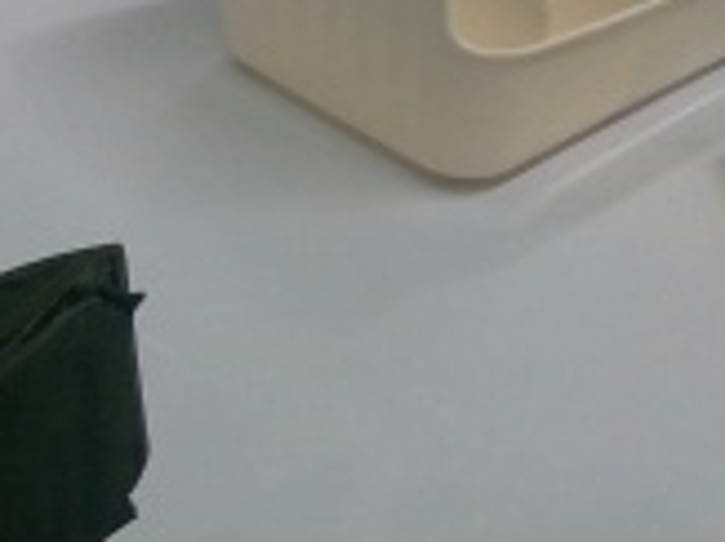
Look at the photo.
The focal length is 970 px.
Say the depth of pixel column 571, row 193. Give it in metres. Roughly is fine. Use a full sentence. -> In this image, the depth of pixel column 571, row 193 is roughly 0.31 m.
Which has the larger depth value, pixel column 491, row 277 or pixel column 709, row 51? Use a full sentence. -> As for pixel column 491, row 277 and pixel column 709, row 51, the farther away is pixel column 709, row 51.
Please tell me the depth of pixel column 518, row 357 as seen from the camera. Give it in metres. Roughly is fine. Use a full sentence. -> Looking through the camera, pixel column 518, row 357 is about 0.25 m away.
